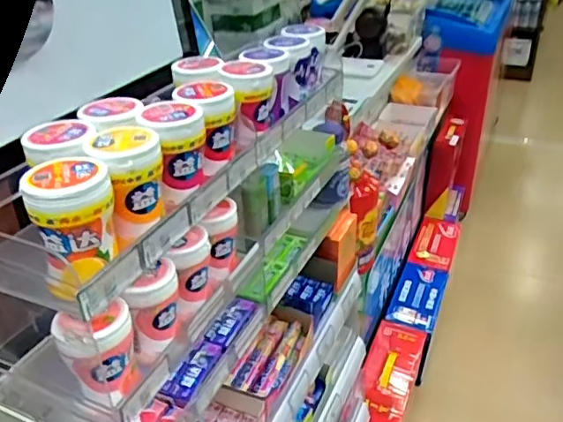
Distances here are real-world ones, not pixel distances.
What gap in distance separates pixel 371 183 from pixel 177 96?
67.5 centimetres

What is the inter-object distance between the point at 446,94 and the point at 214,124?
68.52 inches

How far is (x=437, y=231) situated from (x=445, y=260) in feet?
0.618

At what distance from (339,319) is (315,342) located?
0.363 feet

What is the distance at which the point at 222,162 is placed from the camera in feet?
1.702

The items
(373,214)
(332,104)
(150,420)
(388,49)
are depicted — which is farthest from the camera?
(388,49)

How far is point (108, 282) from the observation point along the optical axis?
1.240 feet

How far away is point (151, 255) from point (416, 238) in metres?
1.522

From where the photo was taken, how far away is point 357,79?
6.193 ft

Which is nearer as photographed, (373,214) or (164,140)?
(164,140)

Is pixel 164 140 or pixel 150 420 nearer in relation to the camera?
pixel 164 140

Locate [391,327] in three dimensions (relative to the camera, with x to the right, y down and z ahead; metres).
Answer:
(0.287, 0.305, 1.455)

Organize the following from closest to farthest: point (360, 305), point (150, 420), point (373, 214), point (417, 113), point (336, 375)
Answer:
point (150, 420) < point (336, 375) < point (373, 214) < point (360, 305) < point (417, 113)

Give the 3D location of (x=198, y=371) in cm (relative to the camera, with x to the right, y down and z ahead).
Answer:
(-8.3, 16.2, 56.3)

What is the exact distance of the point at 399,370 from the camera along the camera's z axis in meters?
1.450

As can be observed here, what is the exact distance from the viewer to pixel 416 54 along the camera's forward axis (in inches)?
92.64

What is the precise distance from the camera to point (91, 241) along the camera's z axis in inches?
14.49

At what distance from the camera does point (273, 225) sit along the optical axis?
64.6 centimetres

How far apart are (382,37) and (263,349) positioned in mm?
1614

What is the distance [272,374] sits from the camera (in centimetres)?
74.6

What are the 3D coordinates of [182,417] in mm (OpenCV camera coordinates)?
(-94, 196, 529)

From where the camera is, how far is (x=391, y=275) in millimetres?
1599

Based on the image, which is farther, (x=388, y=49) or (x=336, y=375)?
(x=388, y=49)
